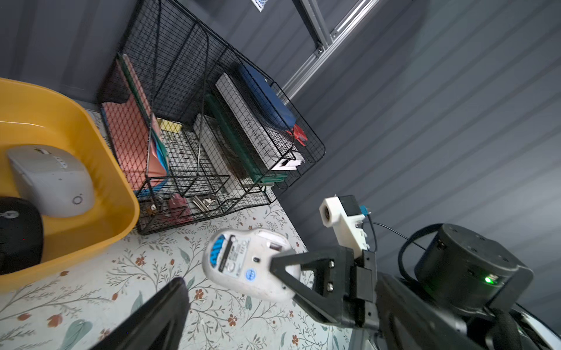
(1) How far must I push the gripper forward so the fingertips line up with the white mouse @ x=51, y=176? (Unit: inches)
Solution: 6.1 in
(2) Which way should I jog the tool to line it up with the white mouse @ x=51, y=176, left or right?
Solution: left
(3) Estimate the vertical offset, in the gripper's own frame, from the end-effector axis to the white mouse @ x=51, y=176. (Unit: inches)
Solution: 0.9 in down
